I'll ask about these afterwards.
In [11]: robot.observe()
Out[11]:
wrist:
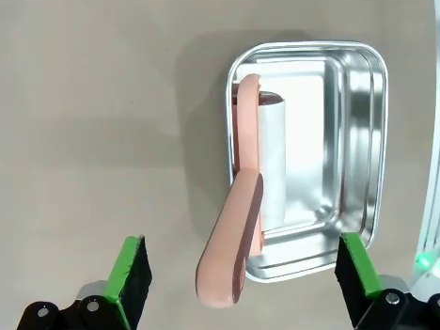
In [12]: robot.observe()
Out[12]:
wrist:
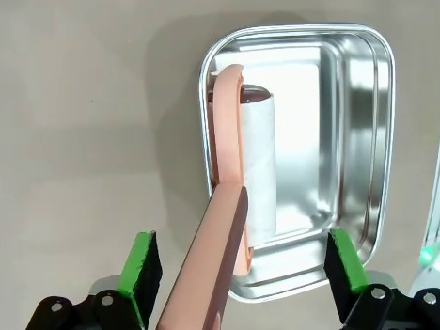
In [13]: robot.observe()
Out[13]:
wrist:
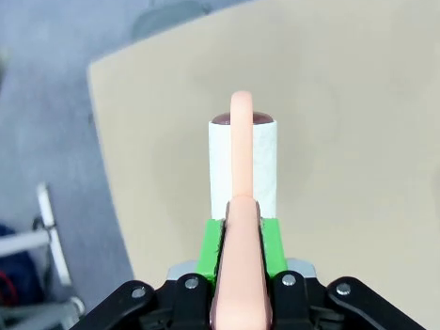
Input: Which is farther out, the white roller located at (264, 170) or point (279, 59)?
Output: point (279, 59)
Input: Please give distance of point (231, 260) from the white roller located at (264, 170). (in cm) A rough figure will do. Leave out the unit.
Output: 8
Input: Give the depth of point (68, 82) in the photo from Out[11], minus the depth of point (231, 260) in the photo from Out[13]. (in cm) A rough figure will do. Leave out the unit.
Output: 12
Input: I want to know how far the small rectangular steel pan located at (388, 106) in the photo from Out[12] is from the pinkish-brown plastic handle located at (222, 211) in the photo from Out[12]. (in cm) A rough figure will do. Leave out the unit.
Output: 13
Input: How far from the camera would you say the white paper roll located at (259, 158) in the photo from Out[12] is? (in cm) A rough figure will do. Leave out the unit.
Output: 20
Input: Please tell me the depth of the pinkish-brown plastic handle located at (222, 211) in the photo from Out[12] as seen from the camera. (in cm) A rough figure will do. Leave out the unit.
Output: 16
